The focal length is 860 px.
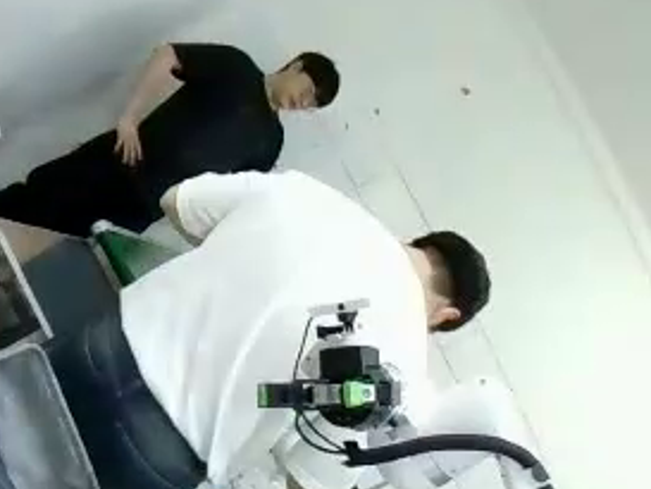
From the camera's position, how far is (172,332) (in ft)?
4.363

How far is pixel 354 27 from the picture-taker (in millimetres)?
3767

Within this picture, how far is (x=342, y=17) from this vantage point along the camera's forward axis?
148.29 inches

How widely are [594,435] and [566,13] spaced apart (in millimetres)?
1825

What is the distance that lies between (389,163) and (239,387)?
8.381 ft

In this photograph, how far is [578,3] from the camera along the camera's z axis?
338.8 centimetres

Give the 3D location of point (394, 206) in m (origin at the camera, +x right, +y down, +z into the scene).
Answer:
(0.301, -0.167, 3.739)

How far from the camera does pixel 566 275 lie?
3.734 metres

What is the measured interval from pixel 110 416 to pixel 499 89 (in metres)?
2.854

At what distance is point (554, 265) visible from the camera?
3.734 metres

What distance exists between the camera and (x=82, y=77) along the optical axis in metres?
3.489

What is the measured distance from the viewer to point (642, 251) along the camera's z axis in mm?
3740

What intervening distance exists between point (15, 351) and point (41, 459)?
143 mm

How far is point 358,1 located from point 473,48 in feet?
1.775

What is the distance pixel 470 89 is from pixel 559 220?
26.83 inches

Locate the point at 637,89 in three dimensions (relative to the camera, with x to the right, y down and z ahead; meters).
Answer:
(1.262, -0.638, 3.310)

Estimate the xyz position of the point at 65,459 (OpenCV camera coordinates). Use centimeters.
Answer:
(-32.3, 26.8, 102.5)

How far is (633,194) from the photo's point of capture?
373.3 cm
